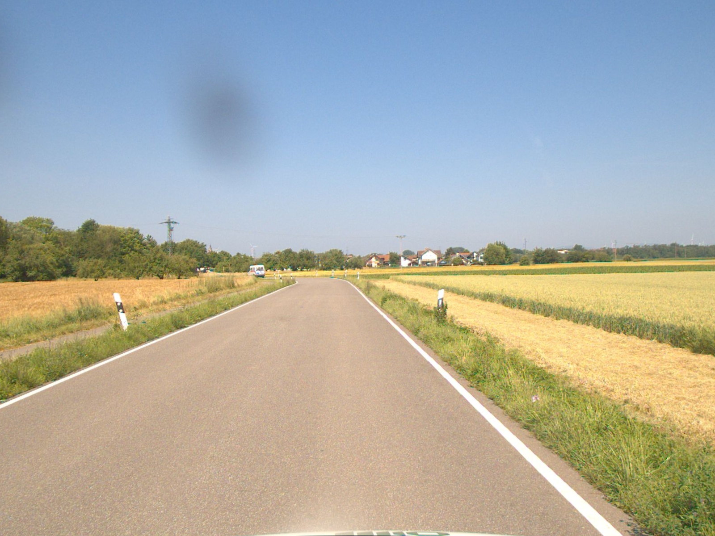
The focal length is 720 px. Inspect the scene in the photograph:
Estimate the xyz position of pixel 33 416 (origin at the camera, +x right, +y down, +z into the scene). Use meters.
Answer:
(-3.56, 1.56, 7.93)

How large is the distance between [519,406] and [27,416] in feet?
17.4

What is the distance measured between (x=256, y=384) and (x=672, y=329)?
12.6 metres

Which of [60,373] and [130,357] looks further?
[130,357]

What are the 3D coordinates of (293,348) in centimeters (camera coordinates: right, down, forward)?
(-120, 143, 1350)

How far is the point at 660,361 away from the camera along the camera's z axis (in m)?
15.1

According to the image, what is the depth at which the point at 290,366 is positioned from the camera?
11.0 meters

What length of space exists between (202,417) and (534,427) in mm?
3318

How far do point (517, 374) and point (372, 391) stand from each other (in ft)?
5.86

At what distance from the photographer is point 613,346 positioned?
58.9 ft

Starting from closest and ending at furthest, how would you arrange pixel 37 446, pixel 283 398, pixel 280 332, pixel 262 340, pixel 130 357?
pixel 37 446 → pixel 283 398 → pixel 130 357 → pixel 262 340 → pixel 280 332

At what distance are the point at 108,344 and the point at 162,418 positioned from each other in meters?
6.96

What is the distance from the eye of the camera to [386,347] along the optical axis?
45.2 feet

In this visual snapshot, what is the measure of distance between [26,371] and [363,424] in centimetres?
567

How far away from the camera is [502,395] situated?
833cm

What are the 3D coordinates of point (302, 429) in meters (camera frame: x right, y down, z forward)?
(-0.52, 1.45, 6.78)

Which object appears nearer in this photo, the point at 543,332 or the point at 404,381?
the point at 404,381

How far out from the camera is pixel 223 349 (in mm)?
13792

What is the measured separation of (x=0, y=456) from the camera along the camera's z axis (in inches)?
243

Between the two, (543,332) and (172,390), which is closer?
(172,390)

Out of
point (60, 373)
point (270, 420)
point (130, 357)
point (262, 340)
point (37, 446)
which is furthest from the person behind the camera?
point (262, 340)

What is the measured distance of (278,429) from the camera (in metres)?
6.63

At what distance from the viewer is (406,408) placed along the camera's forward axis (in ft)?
25.6
